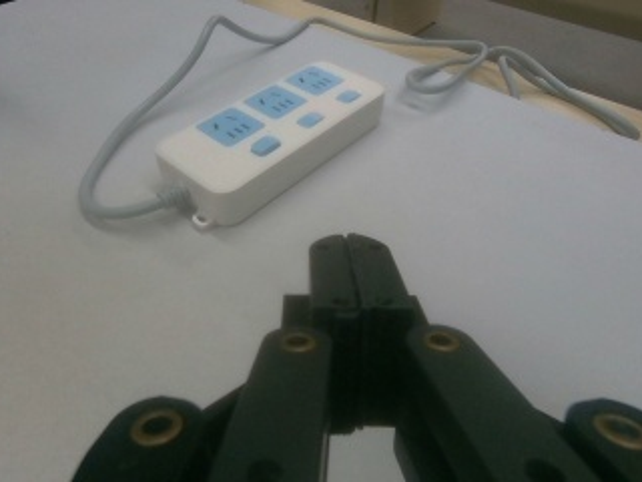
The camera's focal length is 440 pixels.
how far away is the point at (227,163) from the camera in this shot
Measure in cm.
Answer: Approx. 26.1 cm.
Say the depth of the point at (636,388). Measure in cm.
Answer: Approx. 21.1 cm.
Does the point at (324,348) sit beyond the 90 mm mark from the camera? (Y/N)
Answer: N.
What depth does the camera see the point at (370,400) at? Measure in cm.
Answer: Approx. 8.1 cm.
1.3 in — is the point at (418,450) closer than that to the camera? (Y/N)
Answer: N.
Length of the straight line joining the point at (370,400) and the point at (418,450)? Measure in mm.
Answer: Approx. 14 mm.
